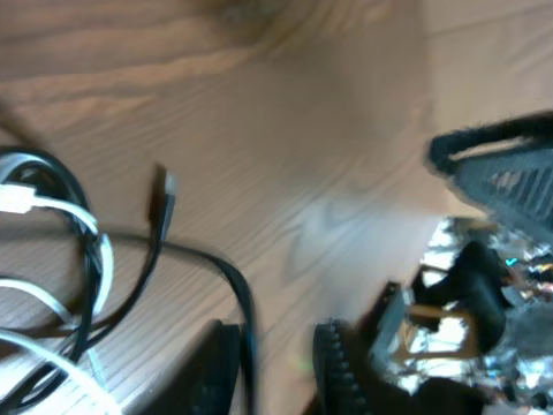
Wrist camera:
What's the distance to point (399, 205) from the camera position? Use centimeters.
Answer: 64.2 centimeters.
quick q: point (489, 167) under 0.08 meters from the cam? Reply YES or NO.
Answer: NO.
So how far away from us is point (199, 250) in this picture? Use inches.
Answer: 12.1 inches.
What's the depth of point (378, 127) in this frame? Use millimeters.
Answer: 570 millimeters.
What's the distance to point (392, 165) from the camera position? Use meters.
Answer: 0.614 meters.
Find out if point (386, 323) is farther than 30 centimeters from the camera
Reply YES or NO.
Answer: YES.
